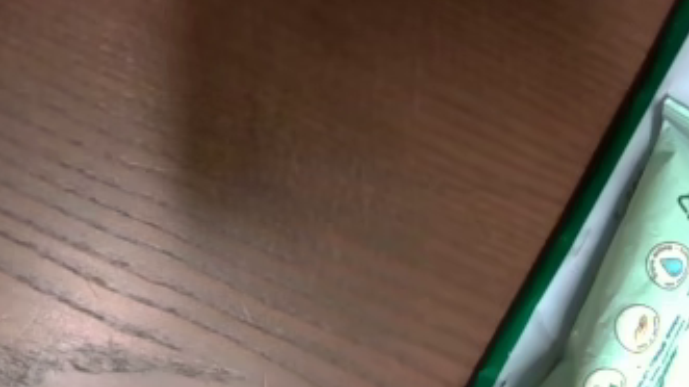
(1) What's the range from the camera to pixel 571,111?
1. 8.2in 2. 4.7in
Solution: 1.
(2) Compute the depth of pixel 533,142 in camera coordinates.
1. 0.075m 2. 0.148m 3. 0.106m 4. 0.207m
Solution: 4.
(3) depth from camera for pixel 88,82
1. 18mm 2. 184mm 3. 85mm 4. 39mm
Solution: 2.
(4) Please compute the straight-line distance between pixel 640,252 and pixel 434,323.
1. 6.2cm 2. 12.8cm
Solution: 1.
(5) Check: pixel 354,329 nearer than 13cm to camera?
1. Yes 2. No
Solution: 2.
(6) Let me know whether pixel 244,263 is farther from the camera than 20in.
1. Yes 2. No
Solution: 2.
